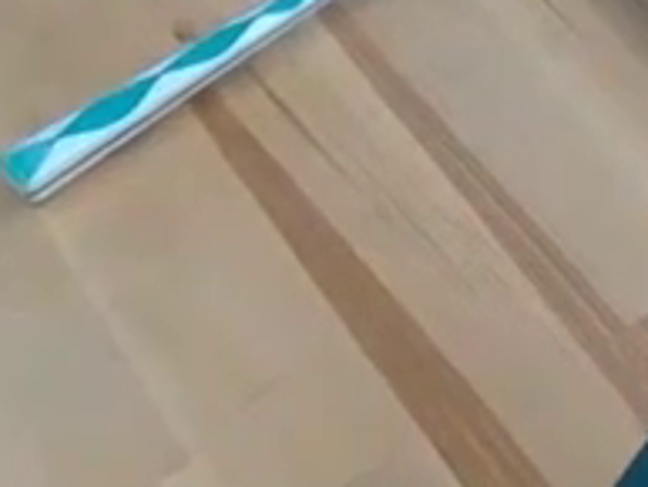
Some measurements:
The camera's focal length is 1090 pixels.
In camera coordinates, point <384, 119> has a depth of two hundred ninety-four millimetres.
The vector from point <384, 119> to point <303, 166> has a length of twenty-five millimetres.
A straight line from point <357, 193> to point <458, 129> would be thirty-three millimetres long.
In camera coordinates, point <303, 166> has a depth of two hundred eighty-six millimetres.
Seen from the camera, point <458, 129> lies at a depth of two hundred ninety-two millimetres.
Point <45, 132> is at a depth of two hundred eighty-one millimetres.
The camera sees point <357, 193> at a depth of two hundred eighty-two millimetres.
